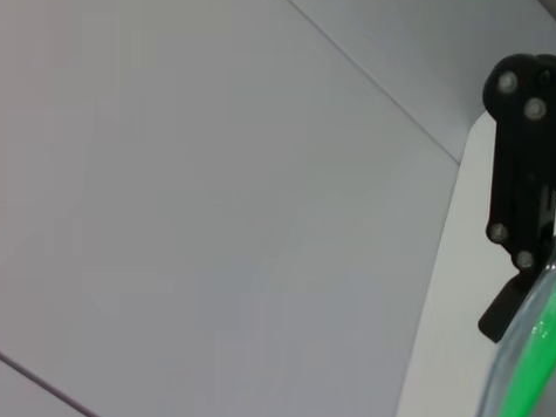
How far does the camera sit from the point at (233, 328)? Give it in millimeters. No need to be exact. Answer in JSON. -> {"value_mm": 385}
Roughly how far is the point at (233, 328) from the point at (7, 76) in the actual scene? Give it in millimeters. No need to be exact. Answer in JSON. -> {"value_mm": 170}
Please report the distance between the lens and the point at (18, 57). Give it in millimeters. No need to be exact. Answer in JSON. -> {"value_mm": 355}
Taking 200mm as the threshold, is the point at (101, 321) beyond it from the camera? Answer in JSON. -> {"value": true}
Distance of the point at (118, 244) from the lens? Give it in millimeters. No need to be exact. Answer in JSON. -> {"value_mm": 359}
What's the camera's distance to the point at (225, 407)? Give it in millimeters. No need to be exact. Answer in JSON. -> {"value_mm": 370}
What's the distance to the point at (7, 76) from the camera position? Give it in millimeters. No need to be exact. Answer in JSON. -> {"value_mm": 349}
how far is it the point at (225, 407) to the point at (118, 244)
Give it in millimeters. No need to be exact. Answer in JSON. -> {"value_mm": 100}
